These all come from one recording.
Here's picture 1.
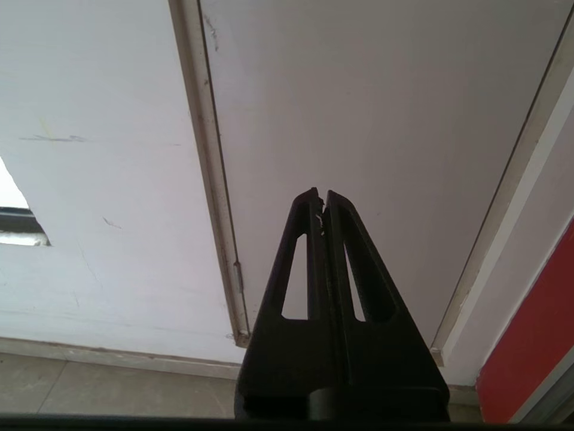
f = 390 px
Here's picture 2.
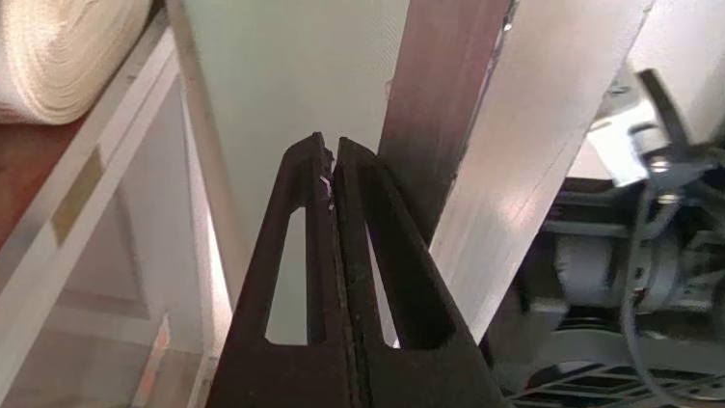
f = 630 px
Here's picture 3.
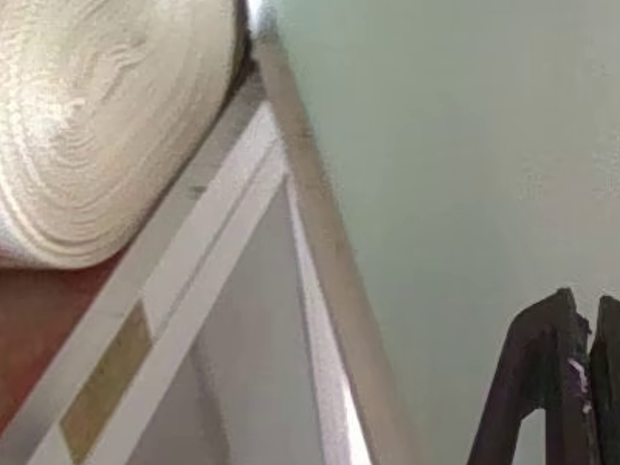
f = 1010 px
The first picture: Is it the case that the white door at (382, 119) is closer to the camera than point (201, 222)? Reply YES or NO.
YES

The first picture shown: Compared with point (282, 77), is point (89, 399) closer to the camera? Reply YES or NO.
NO

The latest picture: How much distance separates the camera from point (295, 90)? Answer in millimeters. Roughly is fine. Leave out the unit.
692

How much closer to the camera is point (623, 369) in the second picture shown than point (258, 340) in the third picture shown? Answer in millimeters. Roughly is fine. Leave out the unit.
426

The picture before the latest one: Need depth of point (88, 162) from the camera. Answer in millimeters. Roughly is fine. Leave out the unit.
525

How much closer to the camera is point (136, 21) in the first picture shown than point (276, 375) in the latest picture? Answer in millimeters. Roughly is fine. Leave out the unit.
275

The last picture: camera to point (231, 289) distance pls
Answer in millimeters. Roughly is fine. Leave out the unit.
711

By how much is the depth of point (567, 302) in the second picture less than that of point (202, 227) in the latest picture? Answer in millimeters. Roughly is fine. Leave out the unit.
364

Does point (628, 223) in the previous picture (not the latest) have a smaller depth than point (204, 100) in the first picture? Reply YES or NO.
YES

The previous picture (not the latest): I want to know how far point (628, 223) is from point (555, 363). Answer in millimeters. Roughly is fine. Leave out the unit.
87

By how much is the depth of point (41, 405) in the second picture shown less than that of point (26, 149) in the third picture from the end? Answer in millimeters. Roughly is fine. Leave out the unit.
210

